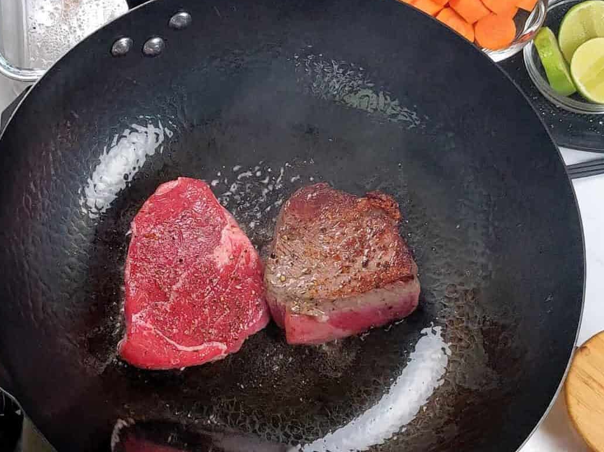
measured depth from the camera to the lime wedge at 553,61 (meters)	0.690
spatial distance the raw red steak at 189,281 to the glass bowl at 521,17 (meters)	0.280
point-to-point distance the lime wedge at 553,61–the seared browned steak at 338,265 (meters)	0.205
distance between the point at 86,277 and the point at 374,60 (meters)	0.216
